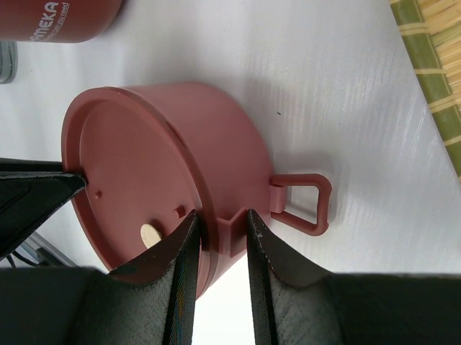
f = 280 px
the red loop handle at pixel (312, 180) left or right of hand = right
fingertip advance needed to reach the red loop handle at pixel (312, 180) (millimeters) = 20
